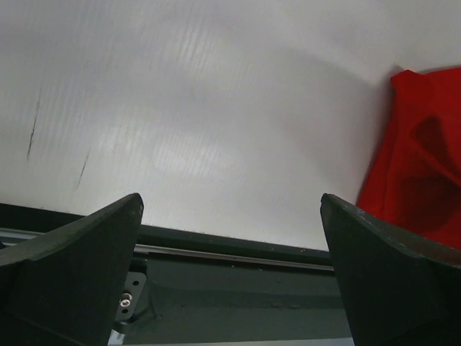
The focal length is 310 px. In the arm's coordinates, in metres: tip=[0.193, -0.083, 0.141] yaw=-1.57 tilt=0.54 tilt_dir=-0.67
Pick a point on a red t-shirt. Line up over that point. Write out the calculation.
Red t-shirt: at (433, 160)
Going straight down, the gripper lands at: (178, 119)
Gap right in the picture ≈ 0.242 m
Gap up in the picture ≈ -0.052 m
Picture right, in the arm's axes = (cos(yaw), sin(yaw)) = (cos(-1.57), sin(-1.57)) = (0.001, -1.000)
Picture up, in the arm's axes = (-sin(yaw), cos(yaw)) = (1.000, 0.001)
Move = gap right × picture right + gap up × picture up = 0.242 × (0.001, -1.000) + (-0.052) × (1.000, 0.001) = (-0.052, -0.242) m
Goal = tip + move = (0.193, -0.083) + (-0.052, -0.242) = (0.141, -0.325) m
Distance to move = √((-0.052)² + (-0.242)²) = 0.248 m
Lined up before moving (within 0.02 m)? 0.248 ≥ 0.02, so no
